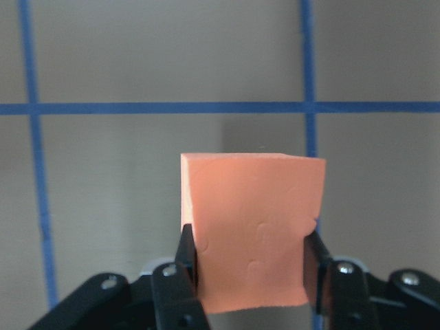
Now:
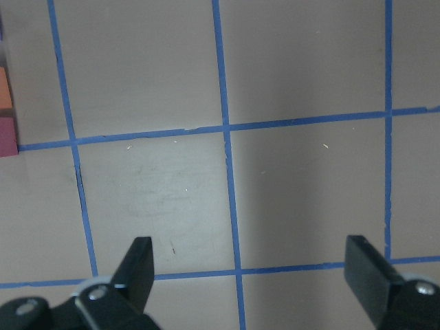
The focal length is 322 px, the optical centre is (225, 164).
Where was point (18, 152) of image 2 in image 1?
out of view
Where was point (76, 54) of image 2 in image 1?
[75, 233]
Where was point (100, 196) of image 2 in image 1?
out of view
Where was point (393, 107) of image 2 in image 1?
out of view
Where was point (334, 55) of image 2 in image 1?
out of view
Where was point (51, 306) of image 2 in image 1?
on the gripper
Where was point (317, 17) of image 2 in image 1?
out of view
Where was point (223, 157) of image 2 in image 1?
out of view
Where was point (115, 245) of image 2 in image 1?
out of view
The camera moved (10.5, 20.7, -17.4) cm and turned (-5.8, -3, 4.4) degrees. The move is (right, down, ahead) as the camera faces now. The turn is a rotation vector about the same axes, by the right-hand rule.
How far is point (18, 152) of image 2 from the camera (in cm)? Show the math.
In image 1: out of view, so can't triangulate
Depth ≈ 51.1 cm
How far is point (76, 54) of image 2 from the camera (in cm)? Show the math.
In image 1: (75, 233)
Lens distortion: small
Corrected for the turn = (75, 233) rotated by (5.8, 3, -4.4) degrees = (102, 209)
Parallax in y = 209 - 54 = 155 px
Pixels from centre = 209 - 164 = 45 px
Depth = (focal length * move down - pixels from centre * move ahead) / parallax = (322 * 20.7 - 45 * (-17.4)) / 155 = (6665.4 - (-783)) / 155 = 7448.4 / 155 = 48.1 cm
